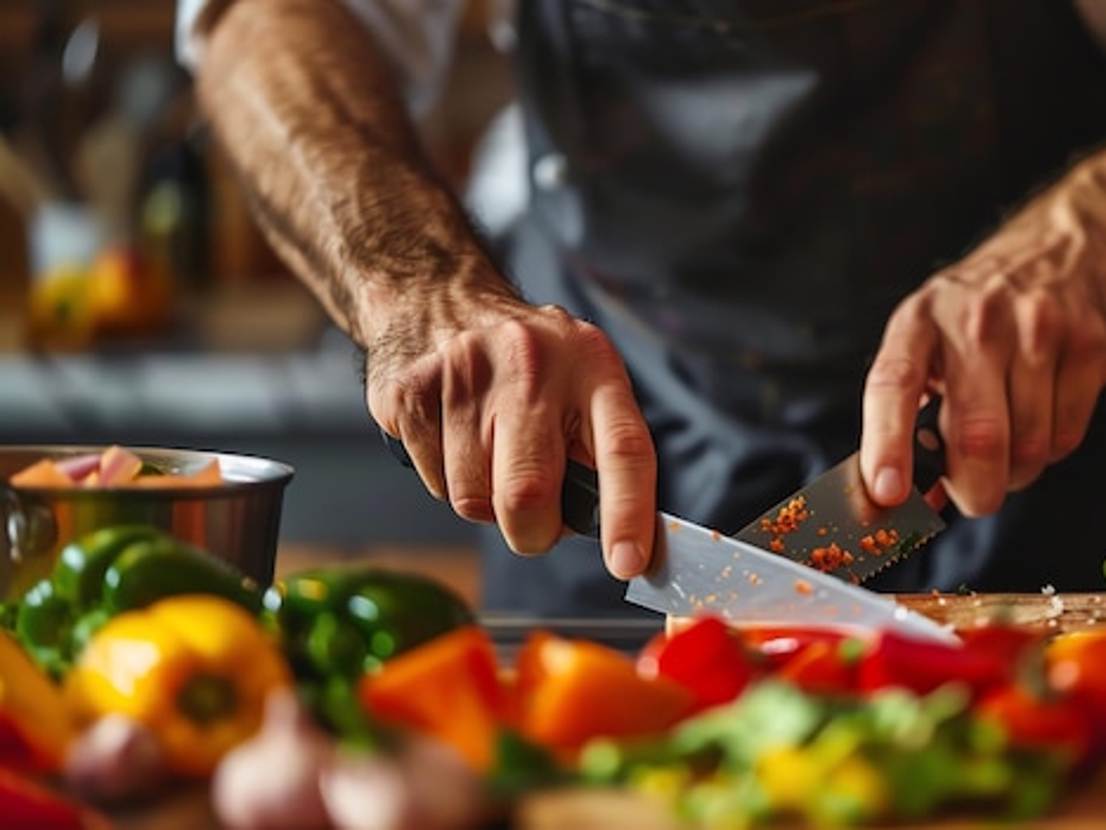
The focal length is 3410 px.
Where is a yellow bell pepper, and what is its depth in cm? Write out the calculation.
Position in the image: (183, 677)
Endpoints: (69, 672), (289, 682)
Size in the image = √((289 − 69)² + (682 − 672)²) = 220 px
Real size ≈ 8.6 cm
Depth = focal length × real size ÷ size in the image = 3410 × 8.6 ÷ 220 = 133.3 cm
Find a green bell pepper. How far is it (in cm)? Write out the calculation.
Position in the image: (358, 618)
Endpoints: (275, 623), (471, 608)
Size in the image = √((471 − 275)² + (623 − 608)²) = 197 px
Real size ≈ 8.5 cm
Depth = focal length × real size ÷ size in the image = 3410 × 8.5 ÷ 197 = 147.1 cm
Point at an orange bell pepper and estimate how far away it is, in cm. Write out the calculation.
Position in the image: (589, 694)
Endpoints: (516, 682), (688, 710)
Size in the image = √((688 − 516)² + (710 − 682)²) = 174 px
Real size ≈ 6.7 cm
Depth = focal length × real size ÷ size in the image = 3410 × 6.7 ÷ 174 = 131.3 cm
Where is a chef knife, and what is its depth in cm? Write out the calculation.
Position in the image: (731, 571)
Endpoints: (381, 438), (953, 637)
Size in the image = √((953 − 381)² + (637 − 438)²) = 606 px
Real size ≈ 29.4 cm
Depth = focal length × real size ÷ size in the image = 3410 × 29.4 ÷ 606 = 165.4 cm
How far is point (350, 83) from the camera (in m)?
2.122
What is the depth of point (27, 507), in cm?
158.4
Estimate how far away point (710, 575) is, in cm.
166.4
